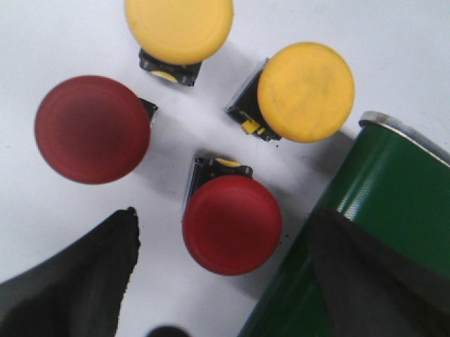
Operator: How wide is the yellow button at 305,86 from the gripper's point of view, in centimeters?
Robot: My estimate is 3.8 cm.
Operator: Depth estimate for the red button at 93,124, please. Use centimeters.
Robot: Roughly 12.0 cm from the viewpoint.
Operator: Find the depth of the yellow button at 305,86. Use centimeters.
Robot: Its depth is about 13.0 cm.
